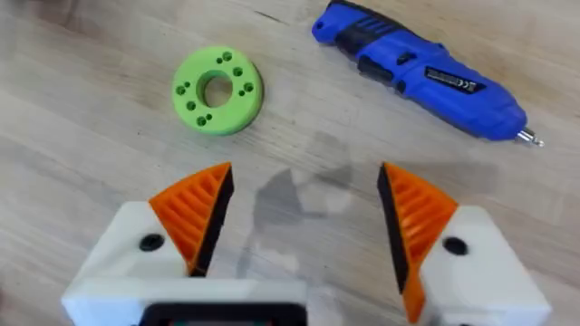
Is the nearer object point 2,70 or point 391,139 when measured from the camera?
point 391,139

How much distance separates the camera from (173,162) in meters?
0.35

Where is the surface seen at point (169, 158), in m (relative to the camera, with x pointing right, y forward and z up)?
(-0.131, 0.350, -0.001)

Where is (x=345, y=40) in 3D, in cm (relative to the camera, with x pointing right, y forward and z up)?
(4.7, 29.8, 10.6)

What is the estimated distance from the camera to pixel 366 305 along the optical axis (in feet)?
1.05

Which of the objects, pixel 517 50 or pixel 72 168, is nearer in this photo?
pixel 517 50

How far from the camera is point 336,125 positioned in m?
0.33

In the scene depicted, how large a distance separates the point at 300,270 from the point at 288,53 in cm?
22.1

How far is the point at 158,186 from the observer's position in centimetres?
35.0

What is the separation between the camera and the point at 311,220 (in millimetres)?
331

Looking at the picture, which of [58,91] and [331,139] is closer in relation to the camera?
[331,139]

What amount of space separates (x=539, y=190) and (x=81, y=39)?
0.50m

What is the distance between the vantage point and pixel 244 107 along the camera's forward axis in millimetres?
324

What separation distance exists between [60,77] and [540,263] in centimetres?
52.7

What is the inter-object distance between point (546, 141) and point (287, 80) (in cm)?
25.5

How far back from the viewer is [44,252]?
0.36m

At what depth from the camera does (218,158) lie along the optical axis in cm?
34.4

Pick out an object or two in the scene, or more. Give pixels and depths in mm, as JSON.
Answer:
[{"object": "blue screwdriver", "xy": [421, 70], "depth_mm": 273}]
